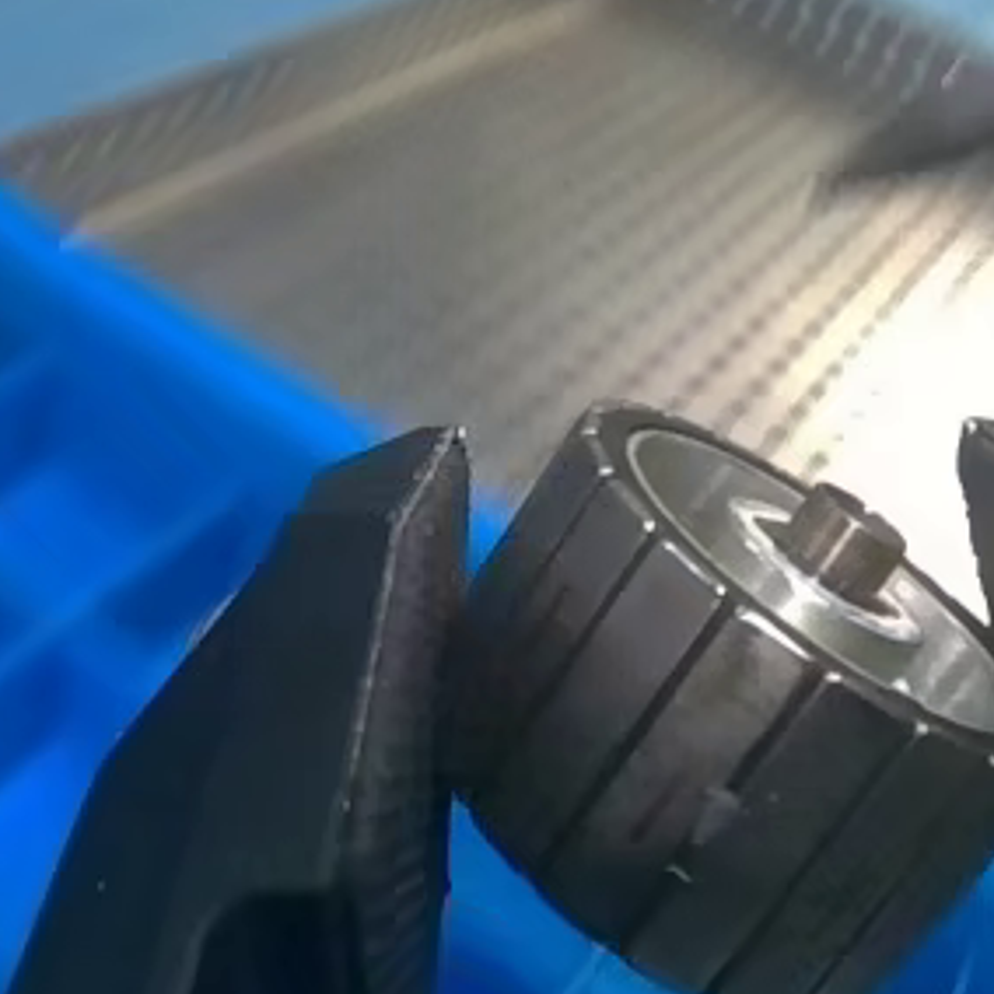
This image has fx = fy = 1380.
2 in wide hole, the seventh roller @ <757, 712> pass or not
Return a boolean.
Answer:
True
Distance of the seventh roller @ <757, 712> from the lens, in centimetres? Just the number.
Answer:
7.8
